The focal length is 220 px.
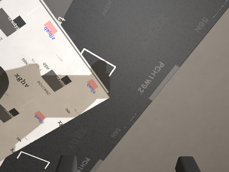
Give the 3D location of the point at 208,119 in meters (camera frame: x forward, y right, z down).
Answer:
(1.416, 0.600, 0.214)

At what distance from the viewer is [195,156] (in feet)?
5.101

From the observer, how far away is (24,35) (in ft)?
0.826

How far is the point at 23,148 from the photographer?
34.7 cm

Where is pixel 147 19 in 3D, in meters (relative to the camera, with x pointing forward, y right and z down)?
(0.275, 0.041, -0.083)

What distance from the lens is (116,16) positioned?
26.9 centimetres

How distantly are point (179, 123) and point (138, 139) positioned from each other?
283 mm

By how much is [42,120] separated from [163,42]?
19.8 centimetres

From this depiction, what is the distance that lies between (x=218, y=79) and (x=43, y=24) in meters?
1.245

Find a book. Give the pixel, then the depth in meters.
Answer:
(32,75), 0.275 meters

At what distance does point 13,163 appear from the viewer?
359 millimetres

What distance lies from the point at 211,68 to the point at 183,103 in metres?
0.263

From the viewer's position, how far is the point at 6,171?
1.199ft

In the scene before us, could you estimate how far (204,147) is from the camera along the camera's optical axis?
152.1cm

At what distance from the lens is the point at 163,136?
144.4cm
